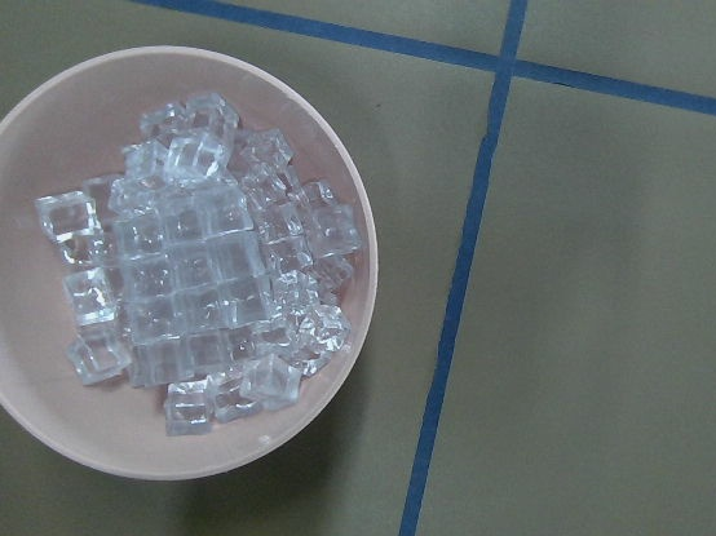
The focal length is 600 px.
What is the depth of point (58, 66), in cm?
37.3
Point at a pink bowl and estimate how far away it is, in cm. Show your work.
Position in the image: (65, 134)
Endpoints: (188, 48), (188, 477)
Size in the image = 477 − 48 = 429 px
Real size ≈ 19.9 cm
Distance = focal length × real size ÷ size in the image = 600 × 19.9 ÷ 429 = 27.8 cm
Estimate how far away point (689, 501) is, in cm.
36.9
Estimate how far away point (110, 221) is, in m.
0.32
